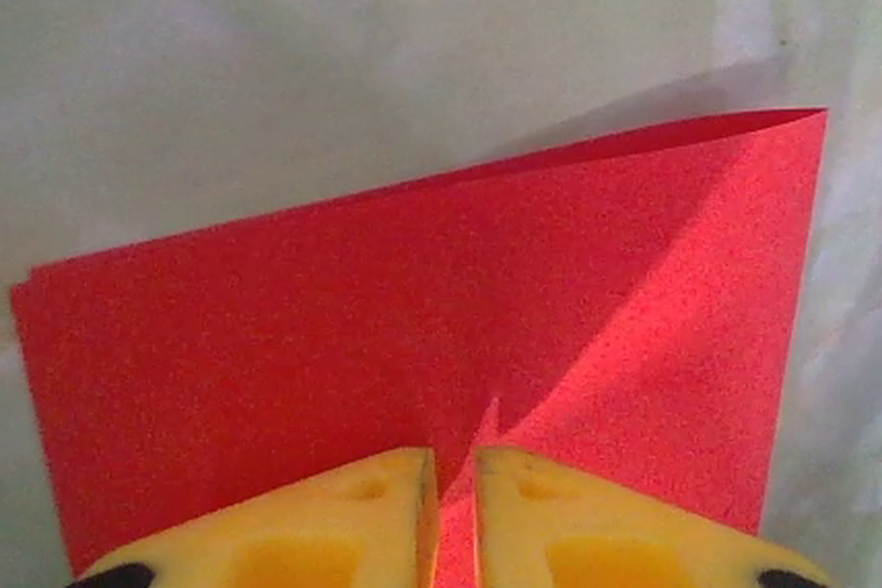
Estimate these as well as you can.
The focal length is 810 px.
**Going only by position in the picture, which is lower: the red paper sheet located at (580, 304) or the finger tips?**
The finger tips are lower in the picture.

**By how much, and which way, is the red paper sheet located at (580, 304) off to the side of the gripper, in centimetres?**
Just about 1.6 centimetres right.

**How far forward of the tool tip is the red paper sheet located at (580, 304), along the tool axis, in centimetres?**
1.0 centimetres in the pointing direction.

